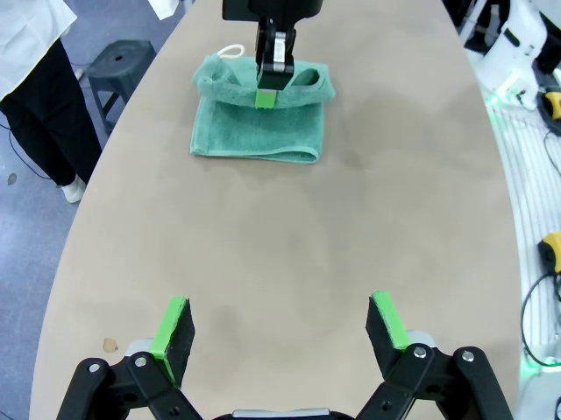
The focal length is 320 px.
**Question:** distance from camera to pixel (x=196, y=142)? (in m)
**Answer:** 0.401

**Question:** Which has the larger distance to the camera, pixel (x=137, y=300) or pixel (x=407, y=187)?
**Answer:** pixel (x=407, y=187)

**Question:** what is distance between pixel (x=192, y=132) and pixel (x=260, y=143)
(in m)
**Answer:** 0.098

**Question:** Is pixel (x=192, y=132) at less than 0.5 m from the camera? Answer yes or no.
**Answer:** yes

**Question:** Which is farther out, pixel (x=527, y=137) or pixel (x=476, y=272)?
**Answer:** pixel (x=527, y=137)

**Question:** From this vantage point, how far off is pixel (x=260, y=143)? (in m)
**Answer:** 0.404

**Question:** What is the distance between pixel (x=527, y=137) and pixel (x=476, y=272), measured point to point? (in m)
**Answer:** 0.573

**Question:** Tell me how far it is between pixel (x=196, y=142) and pixel (x=407, y=187). (in m)
**Answer:** 0.281

